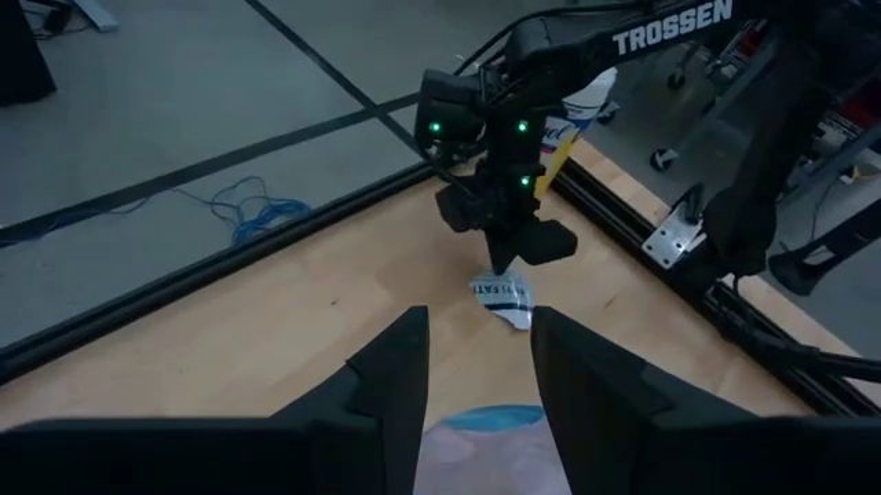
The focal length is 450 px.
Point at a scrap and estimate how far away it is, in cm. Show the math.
Location: (503, 297)
Edges: (495, 274), (517, 329)
Size in pixels = √((517 - 495)² + (329 - 274)²) = 59 px
True size ≈ 7.4 cm
Distance = focal length · true size / size in pixels = 450 · 7.4 / 59 = 56.4 cm
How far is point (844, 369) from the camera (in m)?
0.546
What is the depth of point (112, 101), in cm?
171.3
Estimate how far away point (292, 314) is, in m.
0.460
